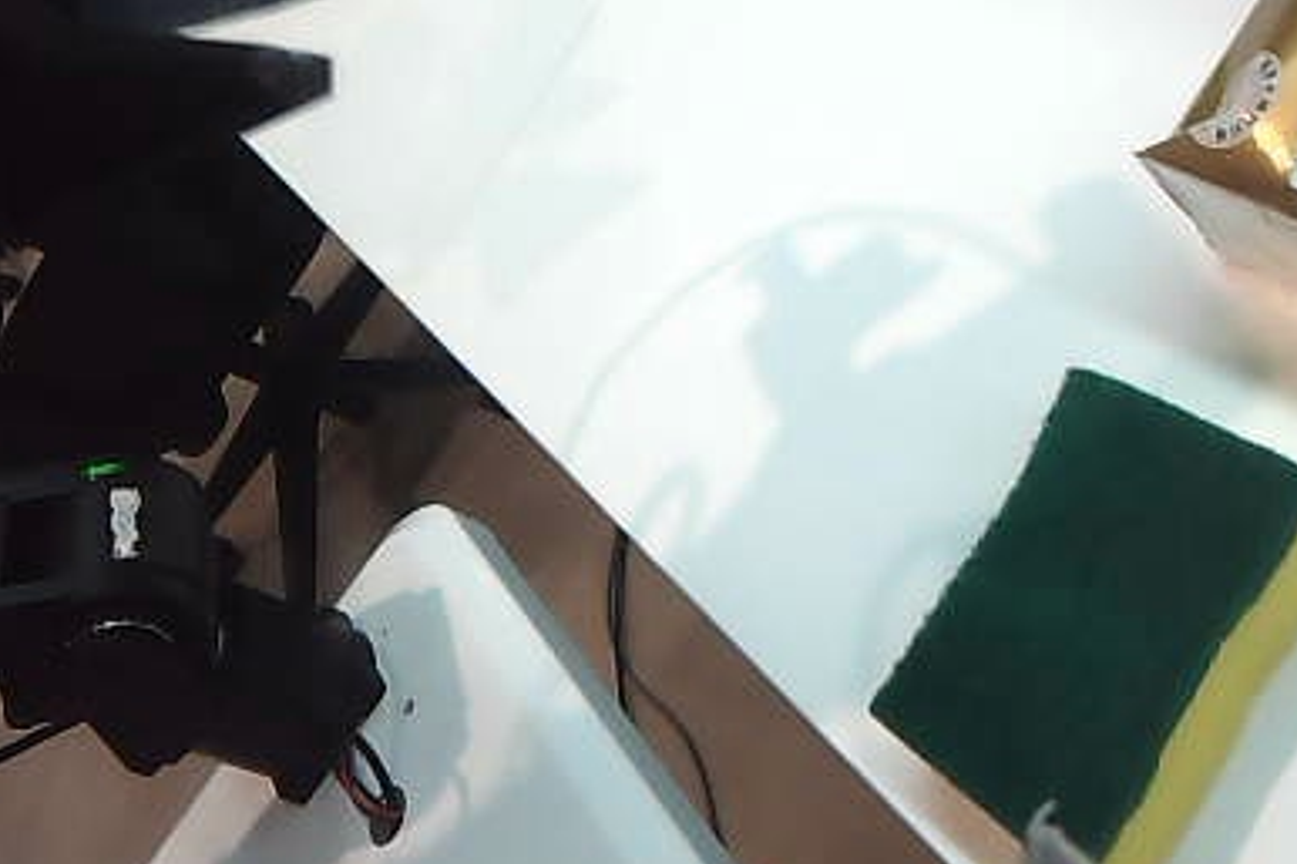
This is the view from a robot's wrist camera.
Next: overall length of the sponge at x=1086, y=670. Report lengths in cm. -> About 10.0 cm
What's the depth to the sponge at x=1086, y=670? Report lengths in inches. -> About 13.5 in
